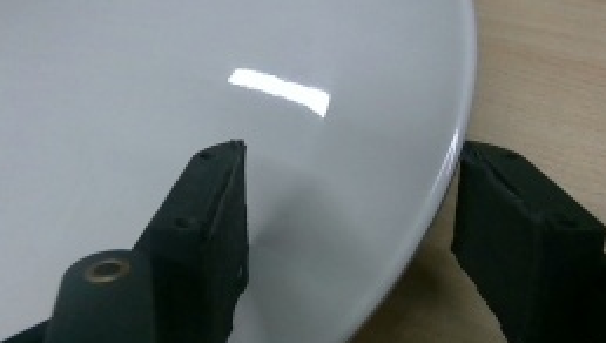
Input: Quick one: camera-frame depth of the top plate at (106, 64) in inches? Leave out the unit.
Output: 6.6
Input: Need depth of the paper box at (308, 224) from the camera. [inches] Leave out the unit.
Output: Not in view
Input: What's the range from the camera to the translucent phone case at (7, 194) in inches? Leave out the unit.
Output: Not in view
